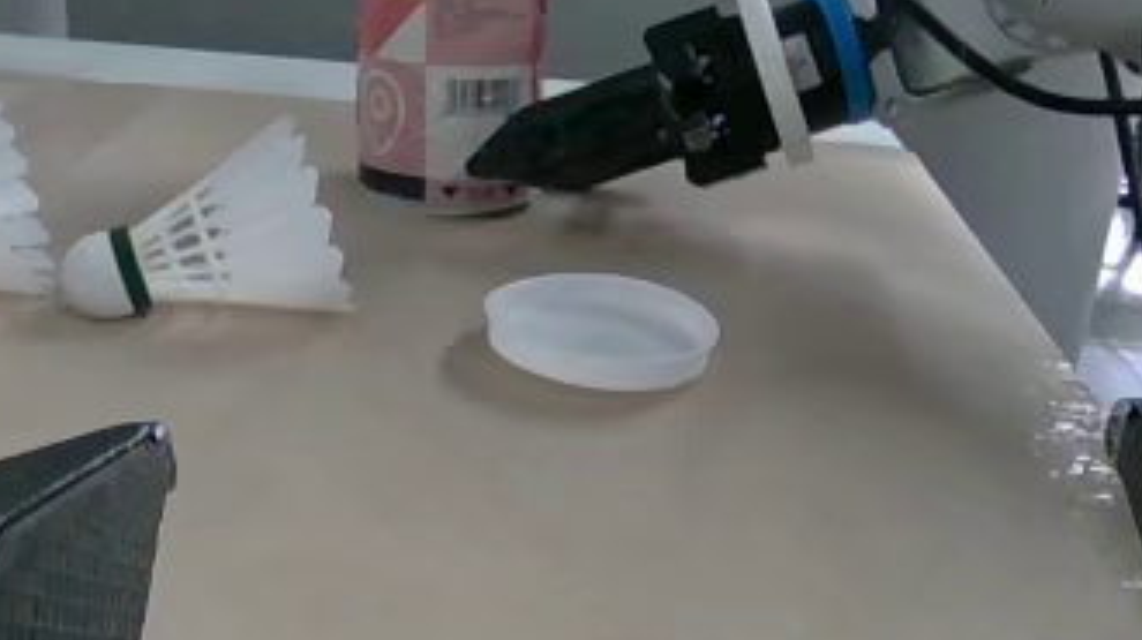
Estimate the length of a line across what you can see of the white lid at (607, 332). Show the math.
True span ≈ 6.7 cm
Edge pixels: (489, 332), (718, 332)
Span in the image = 718 - 489 = 229 px
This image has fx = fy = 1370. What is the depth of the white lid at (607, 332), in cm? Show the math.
Distance from the camera = focal length * true span / span in the image = 1370 * 6.7 / 229 = 40.1 cm
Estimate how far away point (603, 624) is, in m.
0.267
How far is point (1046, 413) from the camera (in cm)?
37.7
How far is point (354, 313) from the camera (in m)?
0.402
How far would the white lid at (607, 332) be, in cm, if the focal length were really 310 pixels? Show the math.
Distance from the camera = focal length * true span / span in the image = 310 * 6.7 / 229 = 9.1 cm
